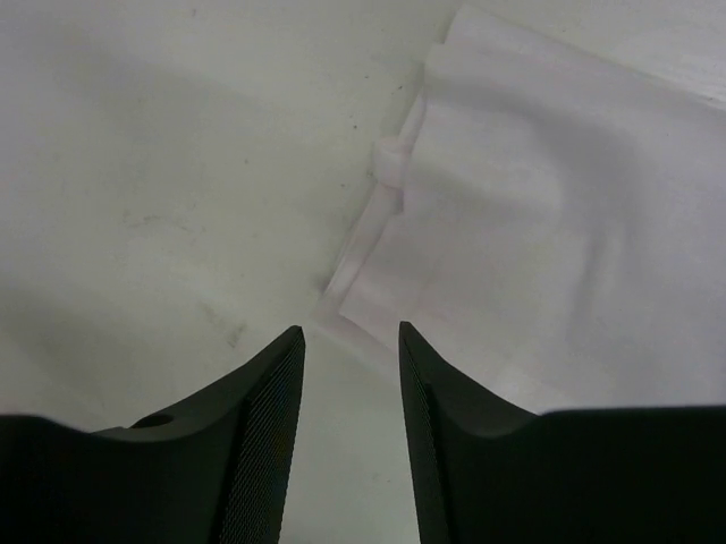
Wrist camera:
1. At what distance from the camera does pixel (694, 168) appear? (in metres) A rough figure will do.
0.17 metres
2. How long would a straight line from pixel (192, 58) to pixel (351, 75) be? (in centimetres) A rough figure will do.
10 centimetres
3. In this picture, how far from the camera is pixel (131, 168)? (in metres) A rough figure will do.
0.28 metres
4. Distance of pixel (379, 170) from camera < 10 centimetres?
No
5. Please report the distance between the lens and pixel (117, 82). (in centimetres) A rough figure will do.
27 centimetres
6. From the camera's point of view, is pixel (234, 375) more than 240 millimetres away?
No
